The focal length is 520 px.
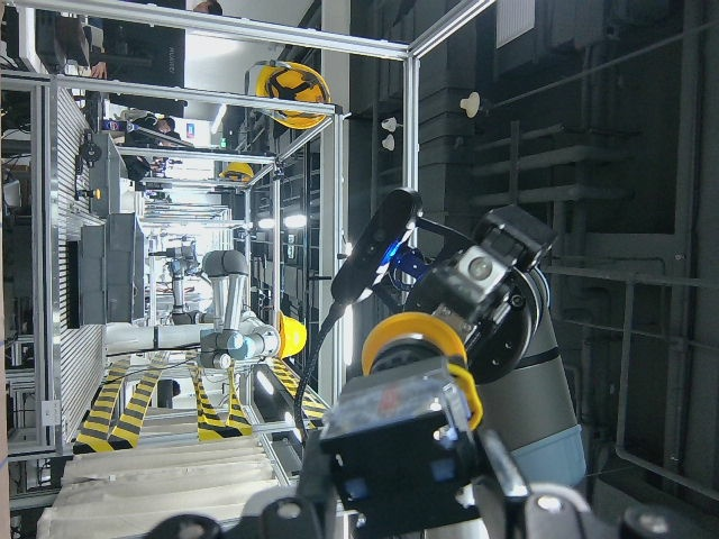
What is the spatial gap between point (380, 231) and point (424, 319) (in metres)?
0.15

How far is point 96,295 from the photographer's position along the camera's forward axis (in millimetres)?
1744

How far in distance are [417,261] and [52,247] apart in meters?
1.54

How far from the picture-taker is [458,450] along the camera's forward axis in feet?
0.41

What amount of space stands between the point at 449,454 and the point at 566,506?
2.8cm

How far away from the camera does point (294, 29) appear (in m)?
1.23

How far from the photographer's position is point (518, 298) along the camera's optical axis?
28.7 cm

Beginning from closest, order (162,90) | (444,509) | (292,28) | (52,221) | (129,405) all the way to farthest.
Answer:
(444,509) → (292,28) → (52,221) → (162,90) → (129,405)

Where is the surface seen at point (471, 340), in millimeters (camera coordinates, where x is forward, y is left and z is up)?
(287, -60, -38)

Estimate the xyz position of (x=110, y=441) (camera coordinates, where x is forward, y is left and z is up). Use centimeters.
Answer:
(164.2, 79.5, -53.8)

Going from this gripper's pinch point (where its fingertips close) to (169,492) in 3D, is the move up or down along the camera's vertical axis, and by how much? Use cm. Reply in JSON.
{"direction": "down", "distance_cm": 107.6}

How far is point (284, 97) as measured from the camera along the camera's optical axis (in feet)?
6.17

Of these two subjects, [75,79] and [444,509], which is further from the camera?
[75,79]

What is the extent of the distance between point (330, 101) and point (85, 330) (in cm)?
130.9

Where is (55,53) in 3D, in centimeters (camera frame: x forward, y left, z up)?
(162.2, 96.0, 68.4)

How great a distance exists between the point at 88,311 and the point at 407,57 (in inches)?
51.17

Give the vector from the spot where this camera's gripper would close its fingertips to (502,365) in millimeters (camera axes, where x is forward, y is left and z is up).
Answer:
(130, -66, 5)

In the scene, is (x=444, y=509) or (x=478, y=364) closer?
(x=444, y=509)

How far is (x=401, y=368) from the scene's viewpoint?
0.524 feet

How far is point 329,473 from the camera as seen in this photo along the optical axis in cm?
12.6

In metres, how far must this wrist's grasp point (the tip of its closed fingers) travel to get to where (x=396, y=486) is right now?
0.04

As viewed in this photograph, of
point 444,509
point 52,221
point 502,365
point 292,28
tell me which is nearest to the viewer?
point 444,509

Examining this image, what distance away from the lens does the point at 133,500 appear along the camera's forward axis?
258.3cm

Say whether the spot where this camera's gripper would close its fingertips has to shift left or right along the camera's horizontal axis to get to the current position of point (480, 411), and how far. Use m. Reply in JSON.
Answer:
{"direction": "right", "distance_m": 0.026}

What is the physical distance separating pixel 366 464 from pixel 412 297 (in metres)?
0.12

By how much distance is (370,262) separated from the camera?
0.33 meters

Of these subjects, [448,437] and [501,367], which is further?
[501,367]
